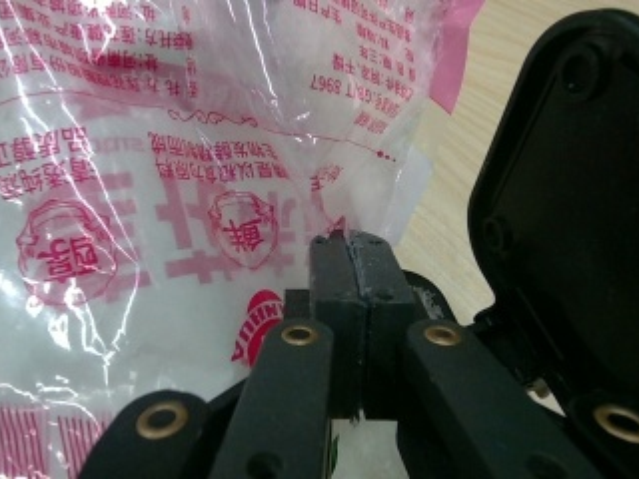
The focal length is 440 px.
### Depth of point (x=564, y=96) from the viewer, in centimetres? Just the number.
8.6

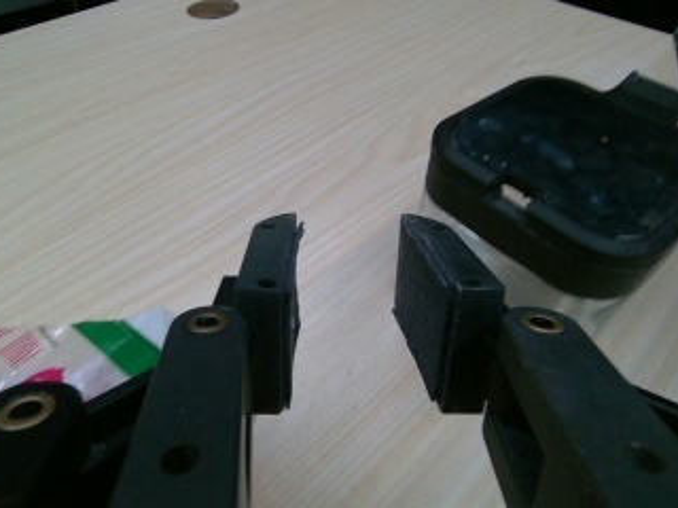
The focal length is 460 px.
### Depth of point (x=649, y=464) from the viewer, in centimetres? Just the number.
5.2

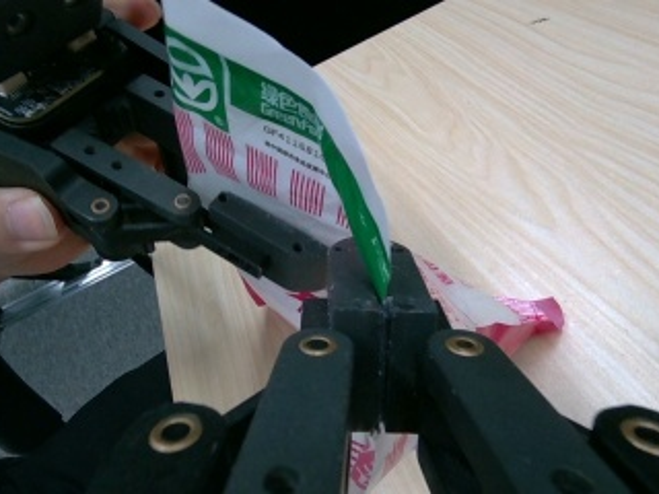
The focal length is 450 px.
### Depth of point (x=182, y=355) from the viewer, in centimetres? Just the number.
27.9

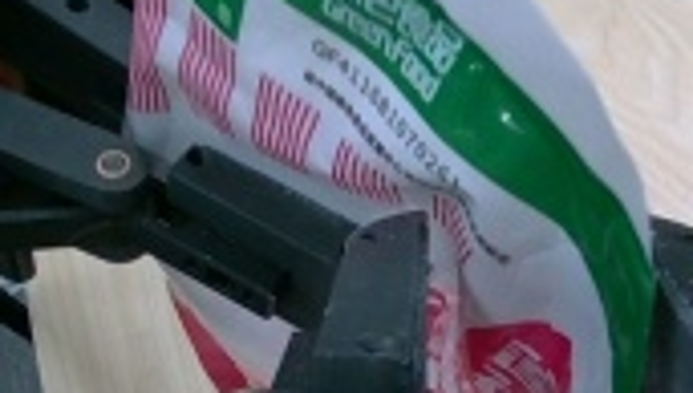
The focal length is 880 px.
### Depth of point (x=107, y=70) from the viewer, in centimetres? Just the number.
15.8

